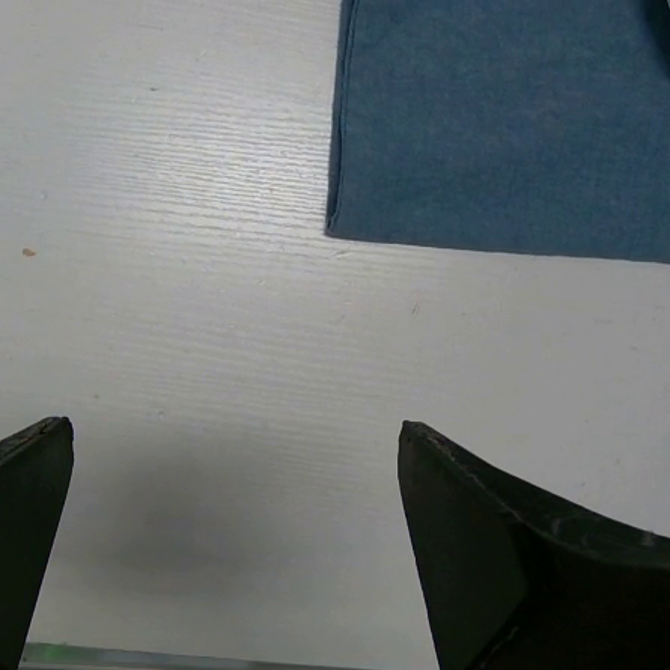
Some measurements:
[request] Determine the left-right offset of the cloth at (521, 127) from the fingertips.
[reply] 5.5 inches right.
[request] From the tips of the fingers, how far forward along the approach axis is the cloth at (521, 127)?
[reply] 8.0 inches.
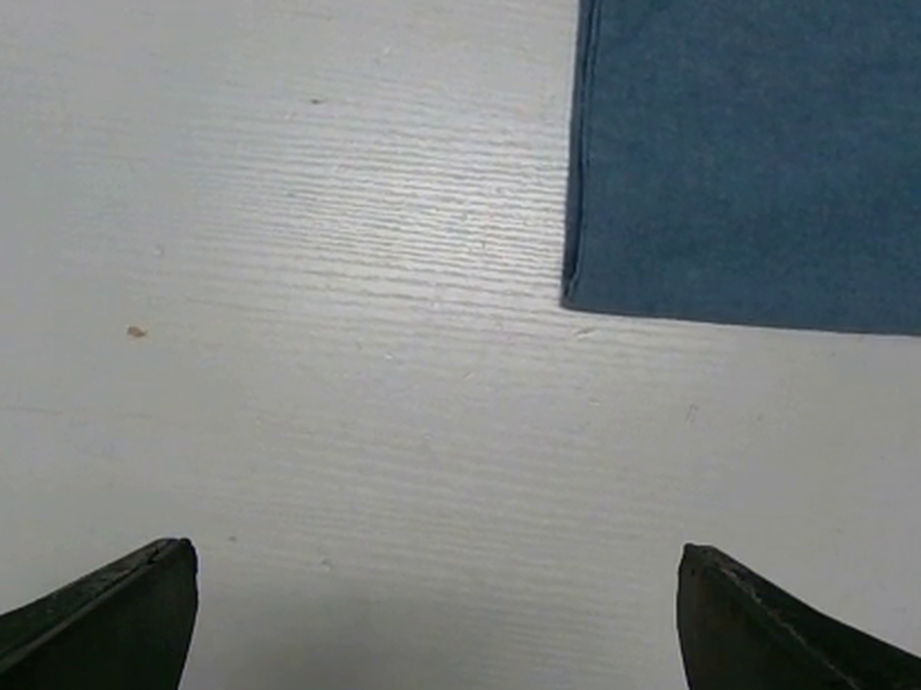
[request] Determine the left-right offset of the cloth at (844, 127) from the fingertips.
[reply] 5.5 inches right.
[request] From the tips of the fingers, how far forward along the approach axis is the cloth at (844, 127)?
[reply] 8.3 inches.
